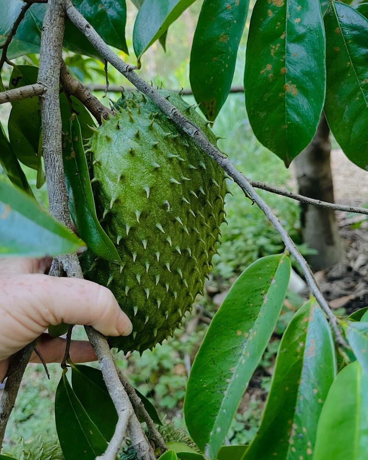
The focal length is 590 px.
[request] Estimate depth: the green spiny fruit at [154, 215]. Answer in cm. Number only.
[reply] 44.5
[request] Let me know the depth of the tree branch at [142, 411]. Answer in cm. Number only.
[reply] 43.1
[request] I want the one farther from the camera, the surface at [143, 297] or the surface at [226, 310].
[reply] surface at [143, 297]
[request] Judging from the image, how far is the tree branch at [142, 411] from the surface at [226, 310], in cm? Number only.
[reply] 12.1
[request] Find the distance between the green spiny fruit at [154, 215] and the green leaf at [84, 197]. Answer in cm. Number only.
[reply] 5.5
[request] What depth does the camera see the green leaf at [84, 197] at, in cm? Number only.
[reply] 42.5
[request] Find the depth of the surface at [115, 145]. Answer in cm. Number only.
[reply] 44.5
